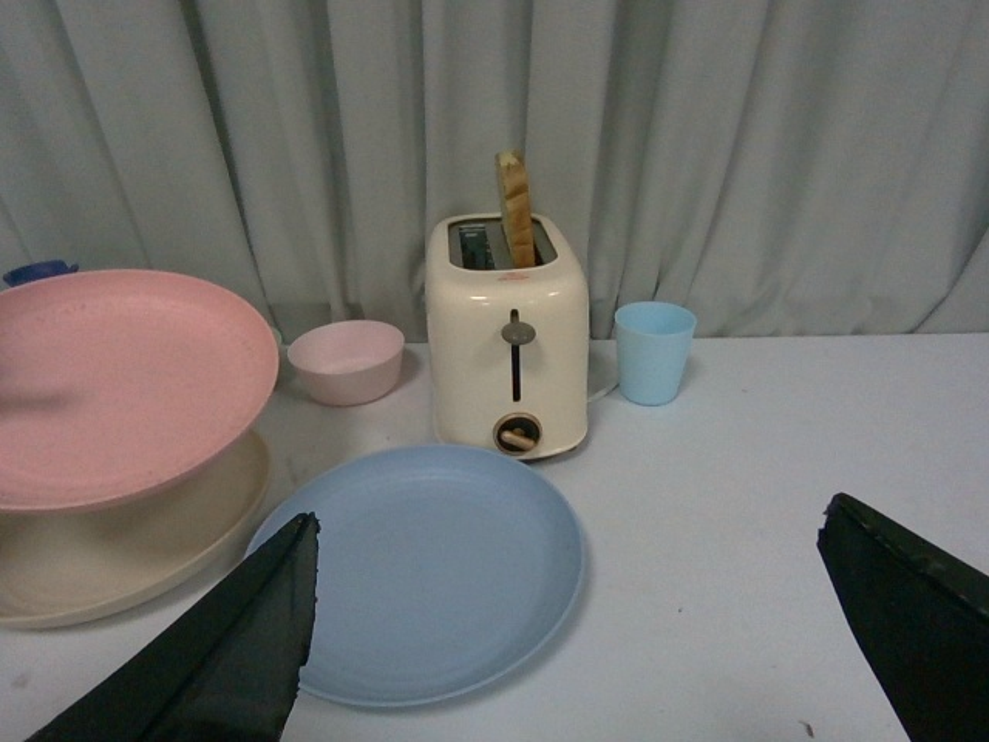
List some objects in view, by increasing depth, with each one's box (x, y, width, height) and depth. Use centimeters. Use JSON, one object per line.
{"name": "pink plate", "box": [0, 269, 278, 243], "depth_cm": 42.5}
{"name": "blue plate", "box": [249, 445, 335, 261], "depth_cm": 42.5}
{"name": "beige plate", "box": [0, 431, 270, 197], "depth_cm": 43.1}
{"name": "cream toaster", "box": [425, 213, 164, 246], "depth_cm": 46.2}
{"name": "bread slice", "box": [496, 150, 40, 119], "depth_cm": 50.3}
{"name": "light blue cup", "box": [615, 301, 82, 104], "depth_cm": 56.4}
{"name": "gray curtain", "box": [0, 0, 989, 340], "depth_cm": 59.9}
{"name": "pink bowl", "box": [287, 320, 118, 87], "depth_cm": 68.1}

